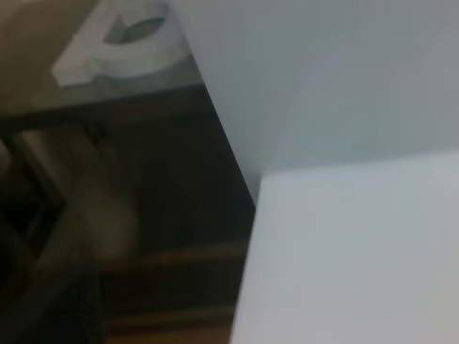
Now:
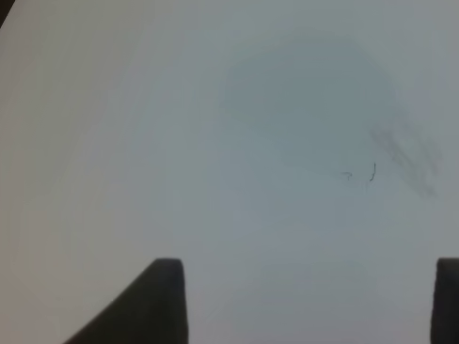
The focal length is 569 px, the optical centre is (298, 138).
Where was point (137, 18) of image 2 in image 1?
[328, 333]
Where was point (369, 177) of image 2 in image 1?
out of view
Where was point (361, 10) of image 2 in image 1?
out of view
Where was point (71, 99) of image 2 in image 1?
out of view
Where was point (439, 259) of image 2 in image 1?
on the gripper
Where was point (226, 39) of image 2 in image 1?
[397, 340]
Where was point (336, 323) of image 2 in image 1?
out of view
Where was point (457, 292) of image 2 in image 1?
on the gripper
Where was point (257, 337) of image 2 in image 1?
out of view
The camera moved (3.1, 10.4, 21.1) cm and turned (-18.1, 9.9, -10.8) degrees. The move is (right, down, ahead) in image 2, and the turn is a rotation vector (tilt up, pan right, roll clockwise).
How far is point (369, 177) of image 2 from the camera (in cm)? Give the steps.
In image 1: out of view, so can't triangulate
Depth ≈ 40.4 cm
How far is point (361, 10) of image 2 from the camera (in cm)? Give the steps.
In image 1: out of view, so can't triangulate
Depth ≈ 50.1 cm
